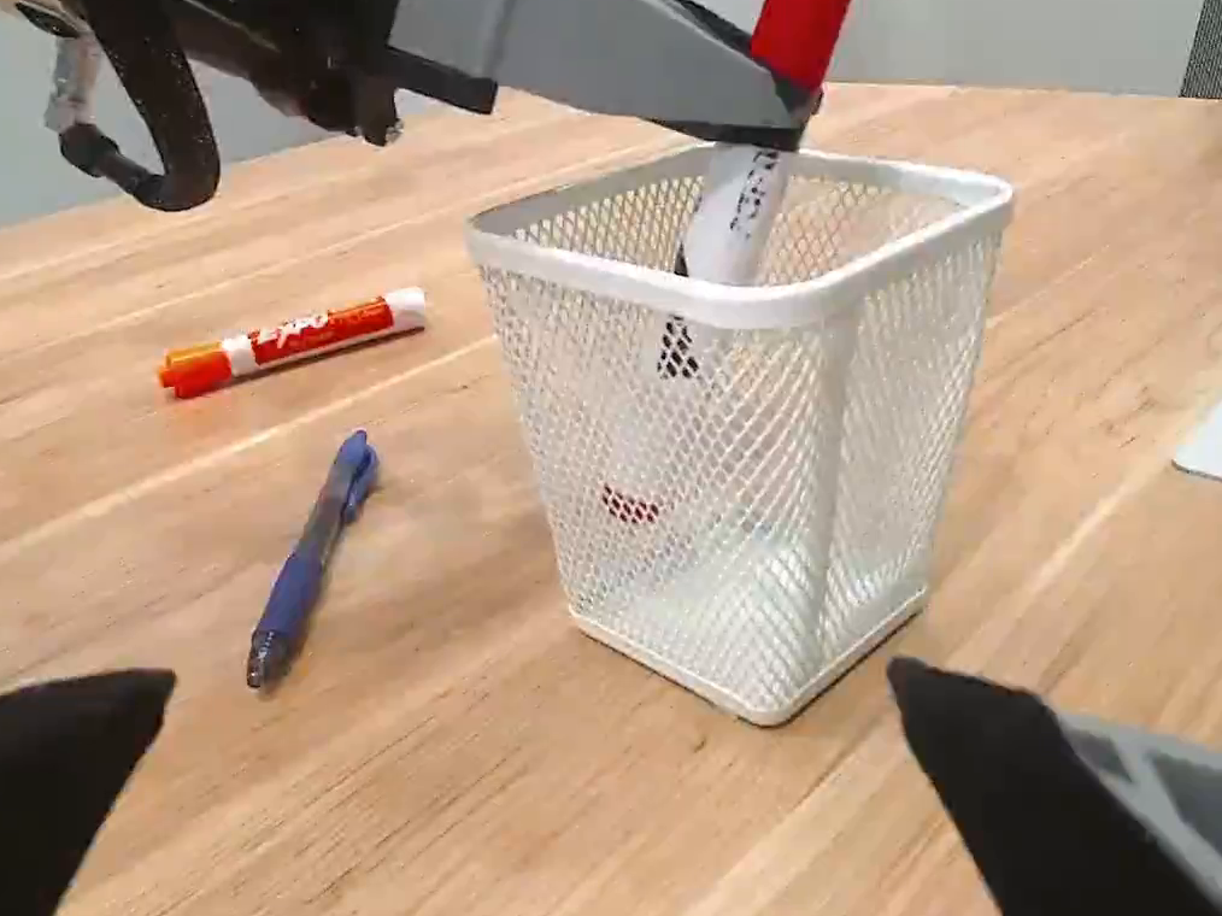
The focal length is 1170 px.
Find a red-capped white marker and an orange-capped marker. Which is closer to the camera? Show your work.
Red-capped white marker: pixel (806, 13), depth ≈ 23.0 cm
Orange-capped marker: pixel (297, 340), depth ≈ 50.2 cm
Depths: 23.0 < 50.2
Answer: red-capped white marker
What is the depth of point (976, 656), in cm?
27.8
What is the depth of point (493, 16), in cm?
23.0
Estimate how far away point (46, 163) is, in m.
2.04
